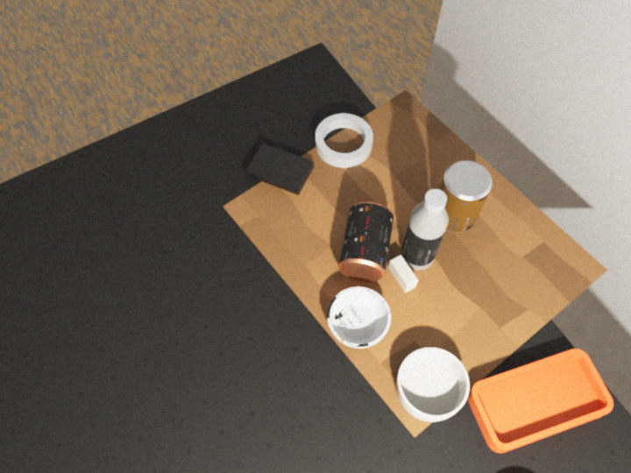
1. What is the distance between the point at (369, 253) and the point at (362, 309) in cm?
9.3
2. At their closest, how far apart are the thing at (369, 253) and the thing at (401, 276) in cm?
0.6
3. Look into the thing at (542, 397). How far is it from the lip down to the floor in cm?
2.2
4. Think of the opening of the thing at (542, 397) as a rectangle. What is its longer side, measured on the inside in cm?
17.0
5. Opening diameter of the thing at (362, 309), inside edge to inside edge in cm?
8.7
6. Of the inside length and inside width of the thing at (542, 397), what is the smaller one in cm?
8.2
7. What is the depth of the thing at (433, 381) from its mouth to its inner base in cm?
3.8
